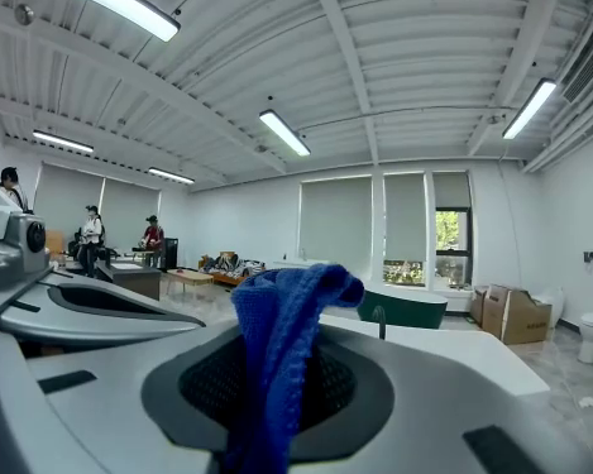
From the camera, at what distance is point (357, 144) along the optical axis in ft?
10.493

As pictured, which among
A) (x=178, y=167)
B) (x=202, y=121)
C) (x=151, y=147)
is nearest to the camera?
(x=202, y=121)

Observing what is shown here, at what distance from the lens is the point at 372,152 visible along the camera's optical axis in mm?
3124

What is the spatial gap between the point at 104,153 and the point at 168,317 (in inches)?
210.08

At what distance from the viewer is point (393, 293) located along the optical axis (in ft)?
7.250

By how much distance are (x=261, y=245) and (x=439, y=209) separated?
12.276ft

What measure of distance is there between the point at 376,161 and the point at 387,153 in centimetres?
25.4

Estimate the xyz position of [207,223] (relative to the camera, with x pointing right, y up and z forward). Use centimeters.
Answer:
(-239.7, 36.7, 486.8)

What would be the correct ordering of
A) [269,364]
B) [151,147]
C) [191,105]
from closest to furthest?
[269,364]
[191,105]
[151,147]

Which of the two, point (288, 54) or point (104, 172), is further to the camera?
point (104, 172)

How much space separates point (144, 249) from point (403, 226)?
546.5 centimetres

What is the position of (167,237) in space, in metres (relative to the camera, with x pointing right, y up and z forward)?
(-3.572, -0.028, 4.653)

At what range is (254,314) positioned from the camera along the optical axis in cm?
7.9

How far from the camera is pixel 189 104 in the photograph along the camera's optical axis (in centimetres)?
186.5

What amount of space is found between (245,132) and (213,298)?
2.988 metres

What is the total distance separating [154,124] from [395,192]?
14.653ft

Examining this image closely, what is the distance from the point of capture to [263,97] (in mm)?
2060

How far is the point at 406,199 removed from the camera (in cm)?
343.0

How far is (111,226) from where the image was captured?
3.535 meters

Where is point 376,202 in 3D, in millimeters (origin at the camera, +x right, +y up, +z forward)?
(1557, 647, 3622)

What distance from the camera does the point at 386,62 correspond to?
1.462 m

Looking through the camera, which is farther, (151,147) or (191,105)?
(151,147)
